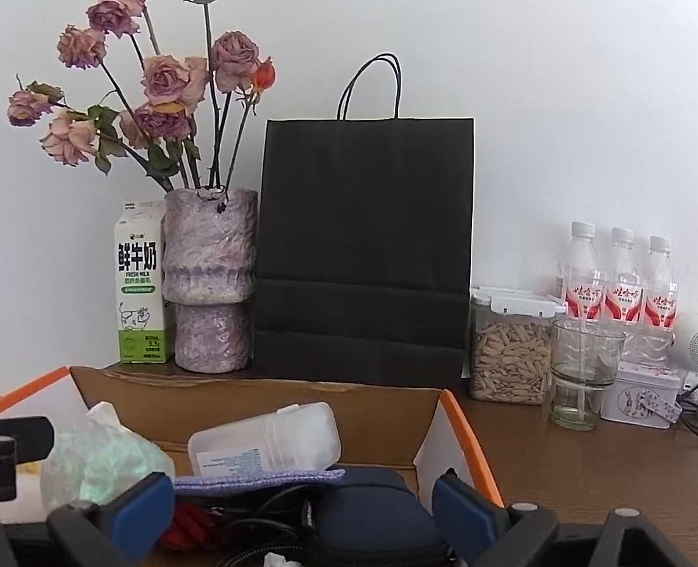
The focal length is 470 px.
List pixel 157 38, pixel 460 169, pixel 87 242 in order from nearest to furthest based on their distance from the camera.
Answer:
pixel 460 169
pixel 157 38
pixel 87 242

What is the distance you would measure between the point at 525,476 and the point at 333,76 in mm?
561

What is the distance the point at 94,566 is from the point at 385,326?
492 millimetres

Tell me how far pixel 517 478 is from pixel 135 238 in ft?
1.82

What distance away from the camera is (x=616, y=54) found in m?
0.56

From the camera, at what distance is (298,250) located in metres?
0.56

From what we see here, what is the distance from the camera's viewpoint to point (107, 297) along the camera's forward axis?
2.413ft

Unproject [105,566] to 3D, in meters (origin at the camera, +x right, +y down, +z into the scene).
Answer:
(-0.038, 0.043, 0.056)

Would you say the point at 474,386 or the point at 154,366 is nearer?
the point at 474,386

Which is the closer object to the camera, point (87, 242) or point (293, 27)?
point (293, 27)

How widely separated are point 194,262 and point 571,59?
1.952ft

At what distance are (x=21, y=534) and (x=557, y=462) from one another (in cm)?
42.0

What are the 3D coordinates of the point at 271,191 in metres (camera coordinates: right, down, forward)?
(-0.091, -0.113, 0.559)

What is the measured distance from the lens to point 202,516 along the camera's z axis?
0.21 m

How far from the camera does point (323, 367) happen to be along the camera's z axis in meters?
0.56

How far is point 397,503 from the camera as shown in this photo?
0.749ft

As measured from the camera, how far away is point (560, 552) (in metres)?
0.07

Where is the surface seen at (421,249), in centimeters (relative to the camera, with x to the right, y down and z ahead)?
(8.1, -3.9, 52.5)

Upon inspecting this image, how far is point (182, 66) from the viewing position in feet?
1.50

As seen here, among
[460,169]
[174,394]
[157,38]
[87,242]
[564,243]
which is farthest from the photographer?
[87,242]

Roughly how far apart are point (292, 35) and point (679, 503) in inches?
28.99

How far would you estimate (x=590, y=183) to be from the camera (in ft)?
1.92

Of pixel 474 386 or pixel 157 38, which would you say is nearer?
pixel 474 386
